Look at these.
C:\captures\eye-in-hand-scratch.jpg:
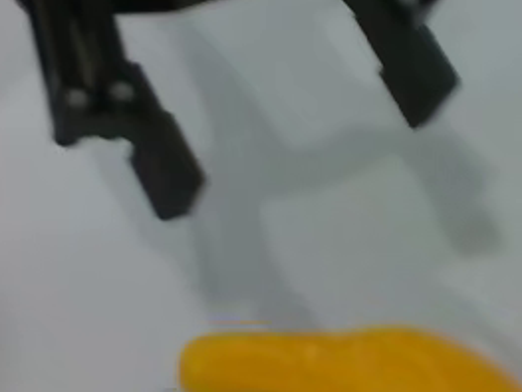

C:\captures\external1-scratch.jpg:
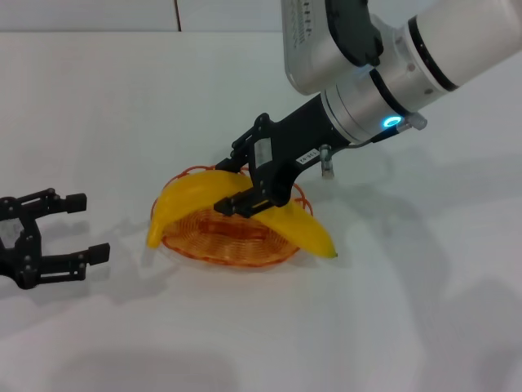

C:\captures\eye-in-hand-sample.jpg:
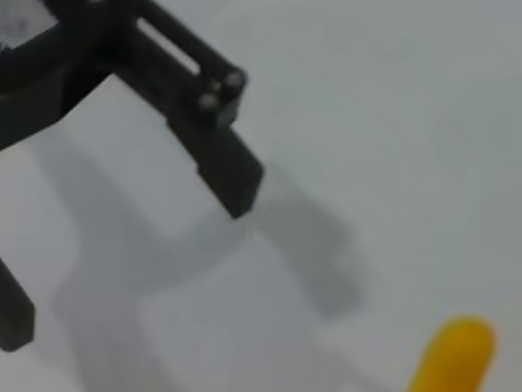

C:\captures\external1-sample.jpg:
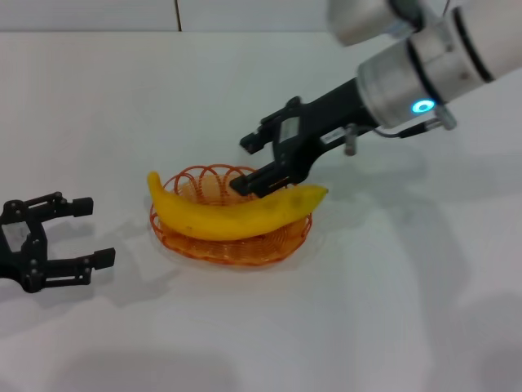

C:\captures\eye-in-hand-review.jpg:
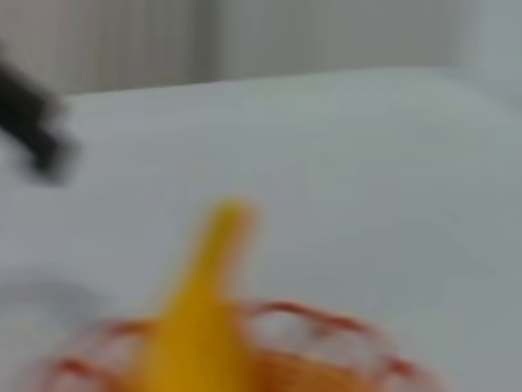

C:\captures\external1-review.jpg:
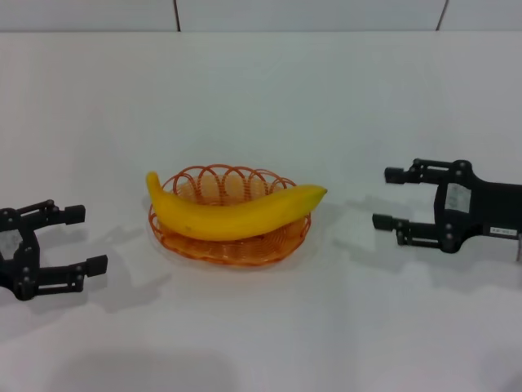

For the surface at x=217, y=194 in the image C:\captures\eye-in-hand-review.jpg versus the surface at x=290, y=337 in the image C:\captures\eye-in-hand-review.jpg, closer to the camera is the surface at x=290, y=337 in the image C:\captures\eye-in-hand-review.jpg.
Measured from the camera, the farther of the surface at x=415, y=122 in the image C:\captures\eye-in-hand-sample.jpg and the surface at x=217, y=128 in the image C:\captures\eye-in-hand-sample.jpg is the surface at x=415, y=122 in the image C:\captures\eye-in-hand-sample.jpg.
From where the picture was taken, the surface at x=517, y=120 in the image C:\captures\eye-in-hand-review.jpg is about 30.6 in away.
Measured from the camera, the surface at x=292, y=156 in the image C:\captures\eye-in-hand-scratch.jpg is 15.6 in away.
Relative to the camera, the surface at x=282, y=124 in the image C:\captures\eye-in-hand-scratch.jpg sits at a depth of 16.0 in.
